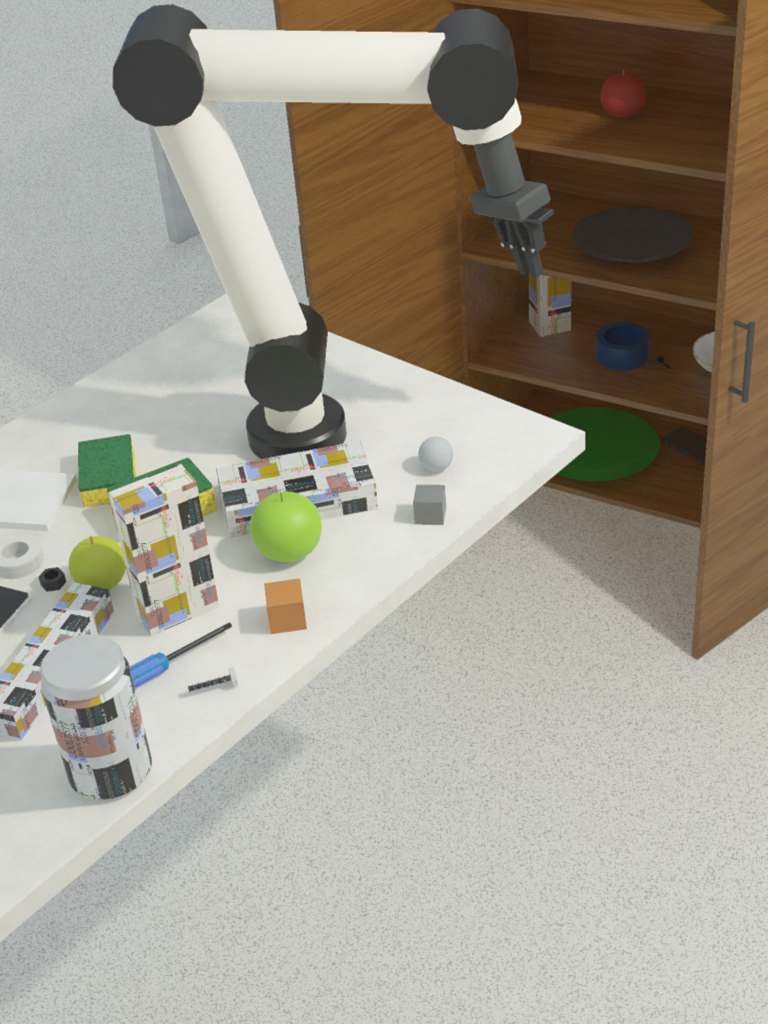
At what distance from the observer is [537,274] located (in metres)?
1.737

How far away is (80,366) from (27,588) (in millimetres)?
1962

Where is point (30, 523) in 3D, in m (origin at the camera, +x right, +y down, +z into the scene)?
(-0.421, 0.014, 1.786)

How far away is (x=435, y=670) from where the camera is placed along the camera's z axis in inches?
105.51

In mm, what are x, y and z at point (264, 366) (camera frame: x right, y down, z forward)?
(-142, -172, 1776)

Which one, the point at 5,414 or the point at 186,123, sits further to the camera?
the point at 5,414

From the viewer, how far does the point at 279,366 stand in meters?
1.775

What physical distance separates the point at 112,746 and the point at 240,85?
2.303 feet

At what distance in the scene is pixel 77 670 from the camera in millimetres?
1371

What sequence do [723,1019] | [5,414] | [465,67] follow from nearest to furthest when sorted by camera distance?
[465,67] → [723,1019] → [5,414]

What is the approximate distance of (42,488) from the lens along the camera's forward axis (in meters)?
1.840

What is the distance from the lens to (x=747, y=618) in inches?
106.53

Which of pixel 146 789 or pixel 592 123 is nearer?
pixel 146 789

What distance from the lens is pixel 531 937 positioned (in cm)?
221.9

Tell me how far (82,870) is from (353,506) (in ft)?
1.810

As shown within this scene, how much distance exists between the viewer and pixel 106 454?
1.853 metres

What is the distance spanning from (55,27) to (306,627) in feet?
14.601

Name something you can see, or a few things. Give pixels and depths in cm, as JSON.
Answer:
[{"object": "nut", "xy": [52, 579], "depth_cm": 169.4}, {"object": "box", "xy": [303, 474], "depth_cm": 177.3}]
